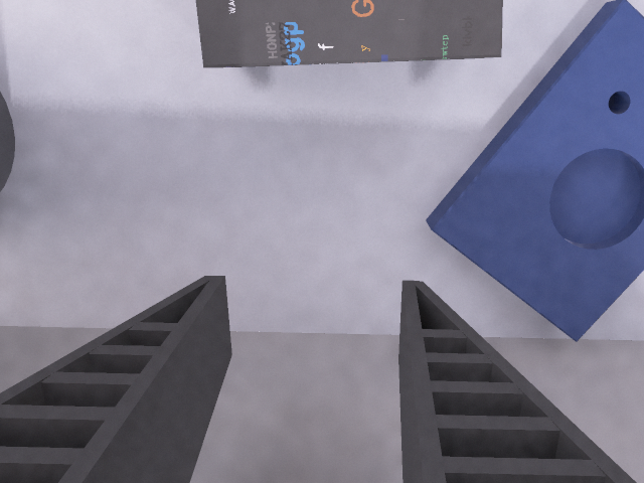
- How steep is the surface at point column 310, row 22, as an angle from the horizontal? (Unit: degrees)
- 0°
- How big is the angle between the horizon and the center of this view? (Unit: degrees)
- 73°
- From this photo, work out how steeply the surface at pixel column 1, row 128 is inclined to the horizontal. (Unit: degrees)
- 84°
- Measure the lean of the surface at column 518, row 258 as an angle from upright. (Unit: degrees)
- 90°
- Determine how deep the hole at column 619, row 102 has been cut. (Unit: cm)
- 0.8 cm
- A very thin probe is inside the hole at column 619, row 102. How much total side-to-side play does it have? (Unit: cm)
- 0.5 cm
